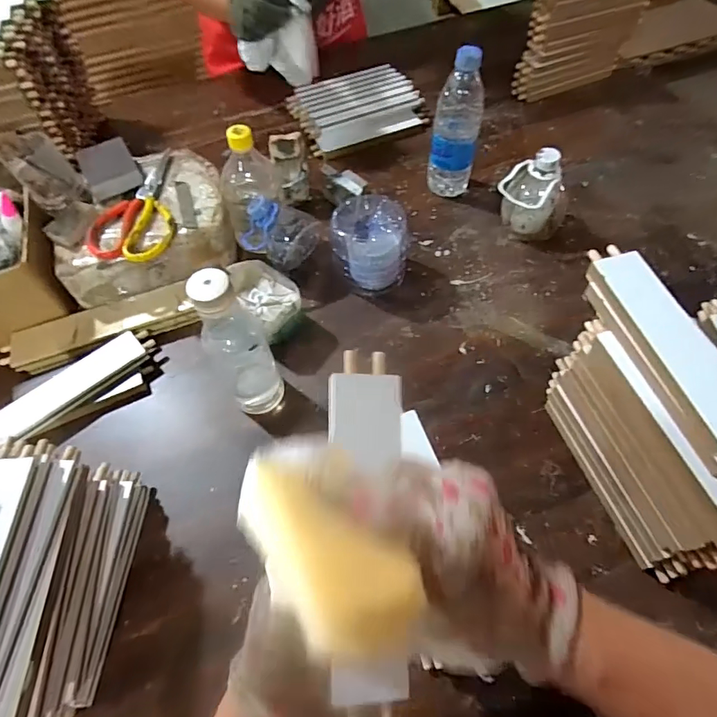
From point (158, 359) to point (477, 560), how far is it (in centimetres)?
52.9

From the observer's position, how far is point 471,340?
0.62m

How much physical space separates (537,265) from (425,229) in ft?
0.58

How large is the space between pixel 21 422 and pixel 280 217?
0.40m

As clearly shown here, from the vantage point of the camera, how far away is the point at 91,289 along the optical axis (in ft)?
2.06

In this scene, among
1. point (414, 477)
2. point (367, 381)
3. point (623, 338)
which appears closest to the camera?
point (414, 477)

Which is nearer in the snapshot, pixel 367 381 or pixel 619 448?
pixel 367 381

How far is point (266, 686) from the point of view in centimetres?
26.3

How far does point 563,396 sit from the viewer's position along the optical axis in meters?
0.53

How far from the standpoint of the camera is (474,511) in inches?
9.18

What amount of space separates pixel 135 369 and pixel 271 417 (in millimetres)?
191

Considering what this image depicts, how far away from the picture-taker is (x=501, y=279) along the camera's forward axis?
676mm

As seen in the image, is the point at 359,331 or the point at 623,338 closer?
the point at 623,338

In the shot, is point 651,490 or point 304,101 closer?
point 651,490

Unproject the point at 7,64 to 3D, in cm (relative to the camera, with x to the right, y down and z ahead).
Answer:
(-48.2, -40.4, 65.1)

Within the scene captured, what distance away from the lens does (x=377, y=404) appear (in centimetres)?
31.3

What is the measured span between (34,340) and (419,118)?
71.5 centimetres

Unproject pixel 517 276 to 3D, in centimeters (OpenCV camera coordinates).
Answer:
(22.8, -11.8, 67.9)

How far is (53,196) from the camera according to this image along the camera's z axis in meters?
0.62

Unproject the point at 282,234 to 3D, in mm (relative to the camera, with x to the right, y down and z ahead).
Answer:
(-101, -164, 627)

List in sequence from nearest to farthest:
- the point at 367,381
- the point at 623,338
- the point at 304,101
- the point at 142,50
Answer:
the point at 367,381
the point at 623,338
the point at 304,101
the point at 142,50

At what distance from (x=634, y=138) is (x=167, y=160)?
77.8 cm

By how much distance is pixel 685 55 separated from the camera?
7.108 feet
